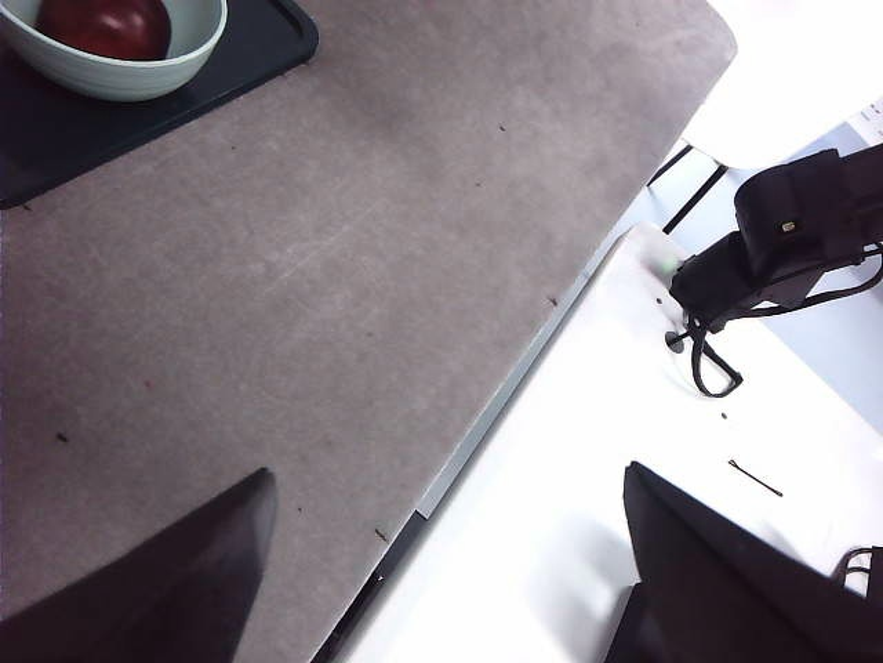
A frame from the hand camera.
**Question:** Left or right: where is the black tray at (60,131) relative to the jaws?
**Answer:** left

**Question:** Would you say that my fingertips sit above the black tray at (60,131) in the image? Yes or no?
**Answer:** No

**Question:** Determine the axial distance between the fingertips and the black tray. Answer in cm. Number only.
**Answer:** 24.9

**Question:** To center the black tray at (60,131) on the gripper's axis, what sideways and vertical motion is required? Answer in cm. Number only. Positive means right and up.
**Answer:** -21.2, 5.3

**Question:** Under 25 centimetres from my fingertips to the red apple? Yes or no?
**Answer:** No

